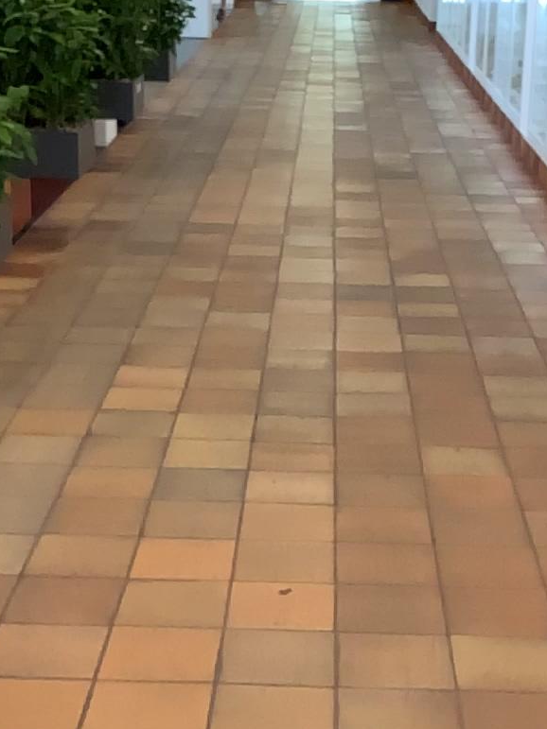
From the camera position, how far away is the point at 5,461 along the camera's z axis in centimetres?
440

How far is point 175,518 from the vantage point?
4021 mm

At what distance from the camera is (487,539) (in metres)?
3.91

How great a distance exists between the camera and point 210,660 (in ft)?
10.8

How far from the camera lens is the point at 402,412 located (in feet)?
15.9
